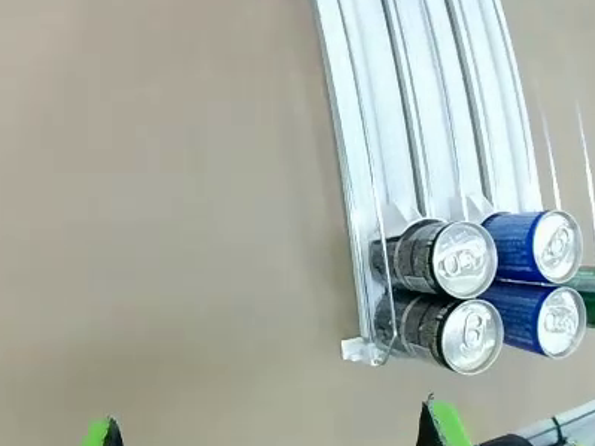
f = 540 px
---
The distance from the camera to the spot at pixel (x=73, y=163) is 404 mm.
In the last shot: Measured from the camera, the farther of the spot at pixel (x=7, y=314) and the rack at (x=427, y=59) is the rack at (x=427, y=59).
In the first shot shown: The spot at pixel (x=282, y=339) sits 445 mm from the camera.
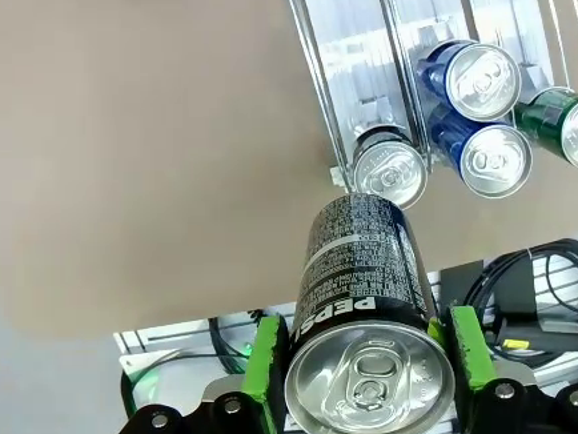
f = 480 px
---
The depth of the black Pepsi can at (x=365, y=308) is 132 mm.
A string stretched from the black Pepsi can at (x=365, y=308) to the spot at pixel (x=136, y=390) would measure 726 mm.
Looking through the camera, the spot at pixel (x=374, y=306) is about 131 mm away.
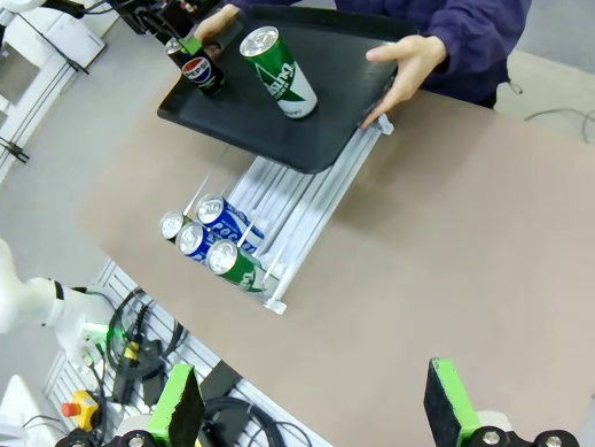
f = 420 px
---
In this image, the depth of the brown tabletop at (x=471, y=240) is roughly 576 mm.
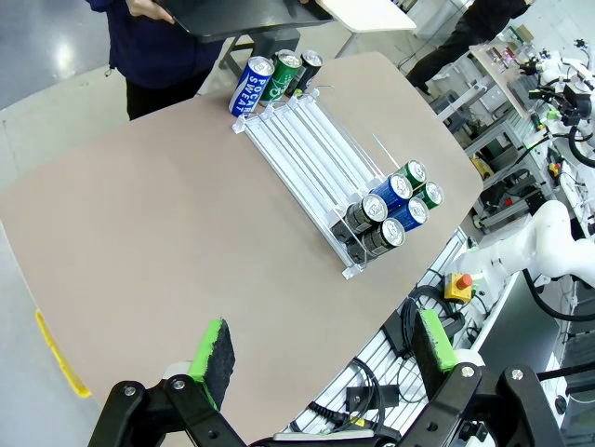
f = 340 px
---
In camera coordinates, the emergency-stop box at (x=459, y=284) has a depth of 880 mm.
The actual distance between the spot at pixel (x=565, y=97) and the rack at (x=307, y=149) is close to 670 mm.
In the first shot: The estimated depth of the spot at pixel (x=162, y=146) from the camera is 424 mm.
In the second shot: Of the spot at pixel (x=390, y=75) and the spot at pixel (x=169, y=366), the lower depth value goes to the spot at pixel (x=390, y=75).
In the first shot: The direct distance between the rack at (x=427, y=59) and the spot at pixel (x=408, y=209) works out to 147 mm.
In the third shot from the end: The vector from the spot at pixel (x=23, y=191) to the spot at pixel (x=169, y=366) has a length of 358 mm.
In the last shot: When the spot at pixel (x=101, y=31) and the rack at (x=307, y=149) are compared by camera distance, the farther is the spot at pixel (x=101, y=31).
